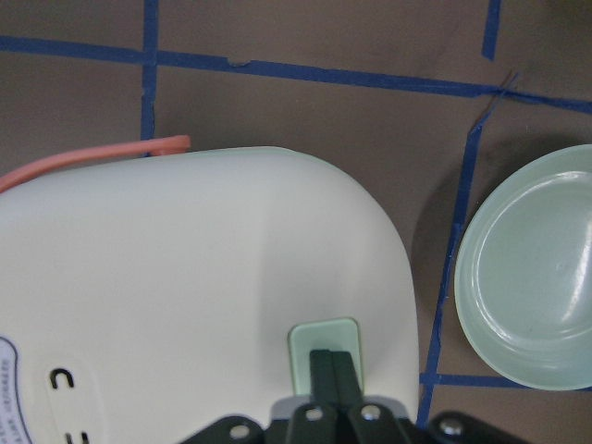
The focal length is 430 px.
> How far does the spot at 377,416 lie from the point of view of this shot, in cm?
Approximately 11.2 cm.
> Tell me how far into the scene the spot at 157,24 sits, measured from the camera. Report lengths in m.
I'd estimate 0.297 m.
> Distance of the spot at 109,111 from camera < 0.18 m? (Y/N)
N
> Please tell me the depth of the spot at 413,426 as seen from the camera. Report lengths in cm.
About 11.6 cm.
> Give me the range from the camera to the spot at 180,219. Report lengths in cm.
The depth is 15.1 cm.
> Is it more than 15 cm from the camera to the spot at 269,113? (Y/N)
Y
